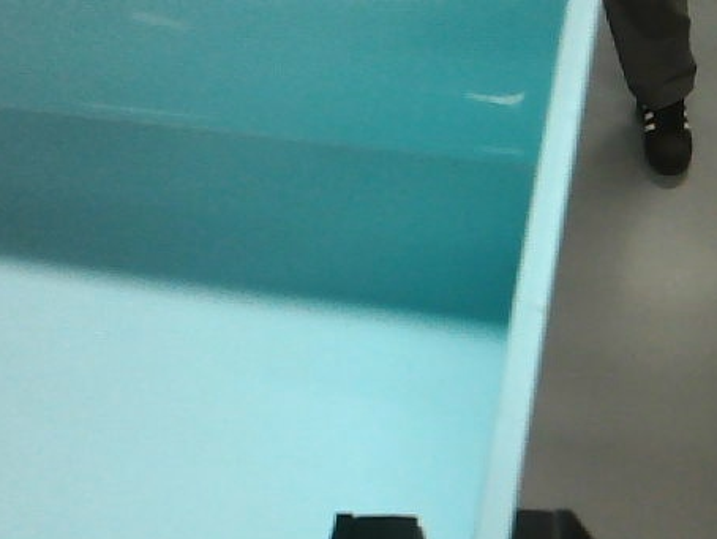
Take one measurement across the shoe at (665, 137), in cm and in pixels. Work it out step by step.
True size ≈ 8.3 cm
Endpoints: (644, 141), (691, 133)
Size in pixels = √((691 - 644)² + (141 - 133)²) = 48 px
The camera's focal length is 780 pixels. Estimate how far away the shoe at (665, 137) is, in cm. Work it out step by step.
Depth = focal length × true size / size in pixels = 780 × 8.3 / 48 = 134.9 cm
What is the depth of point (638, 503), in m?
1.238
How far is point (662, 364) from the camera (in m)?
1.279
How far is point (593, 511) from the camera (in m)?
1.249
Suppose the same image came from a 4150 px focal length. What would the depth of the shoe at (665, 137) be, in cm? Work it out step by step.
Depth = focal length × true size / size in pixels = 4150 × 8.3 / 48 = 717.6 cm
